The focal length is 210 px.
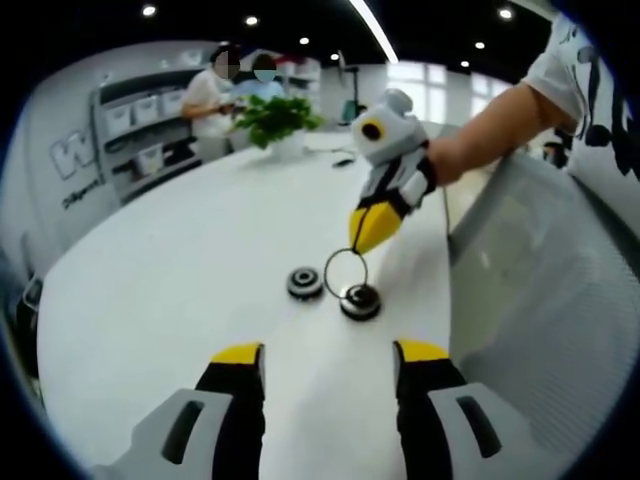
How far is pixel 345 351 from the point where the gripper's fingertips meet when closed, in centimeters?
7.5

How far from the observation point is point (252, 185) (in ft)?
1.924

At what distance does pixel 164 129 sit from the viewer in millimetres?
1637

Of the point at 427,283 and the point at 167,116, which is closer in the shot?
the point at 427,283

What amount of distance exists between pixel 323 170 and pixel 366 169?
0.464 ft

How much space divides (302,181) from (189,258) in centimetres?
37.7

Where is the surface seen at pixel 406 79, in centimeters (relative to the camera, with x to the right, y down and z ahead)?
(166.4, -341.5, 315.3)

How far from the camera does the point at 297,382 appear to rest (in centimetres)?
15.3

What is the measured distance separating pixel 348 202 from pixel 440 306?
0.292 m

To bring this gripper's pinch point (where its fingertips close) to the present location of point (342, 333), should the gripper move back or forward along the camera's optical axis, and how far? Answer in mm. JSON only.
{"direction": "forward", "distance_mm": 79}

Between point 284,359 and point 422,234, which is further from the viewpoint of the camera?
point 422,234

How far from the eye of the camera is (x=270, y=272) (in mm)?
271

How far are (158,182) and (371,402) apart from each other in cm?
265.1

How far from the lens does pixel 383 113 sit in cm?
18.9

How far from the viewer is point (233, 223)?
393mm

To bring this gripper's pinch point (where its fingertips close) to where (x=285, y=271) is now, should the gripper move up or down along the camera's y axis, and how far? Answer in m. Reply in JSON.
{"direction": "up", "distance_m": 0.025}

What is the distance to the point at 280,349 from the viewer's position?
0.181 m

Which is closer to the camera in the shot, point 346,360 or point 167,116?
point 346,360

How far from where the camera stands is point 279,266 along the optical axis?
0.921 ft

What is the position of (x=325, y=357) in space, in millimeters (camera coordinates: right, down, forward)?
(0, 101, 174)

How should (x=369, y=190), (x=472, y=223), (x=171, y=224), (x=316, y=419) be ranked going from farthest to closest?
(x=171, y=224)
(x=472, y=223)
(x=369, y=190)
(x=316, y=419)

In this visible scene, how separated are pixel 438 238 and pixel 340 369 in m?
0.264

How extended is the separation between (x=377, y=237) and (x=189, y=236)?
1.201ft

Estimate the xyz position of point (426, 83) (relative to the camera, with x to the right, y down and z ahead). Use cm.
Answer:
(205.0, -329.4, 302.5)

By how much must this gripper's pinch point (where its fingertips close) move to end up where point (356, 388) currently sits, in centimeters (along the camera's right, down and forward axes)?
(2.2, 6.0, 3.2)

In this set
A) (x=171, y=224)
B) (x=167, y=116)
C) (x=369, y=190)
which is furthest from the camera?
(x=167, y=116)

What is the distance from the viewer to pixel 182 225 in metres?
0.407
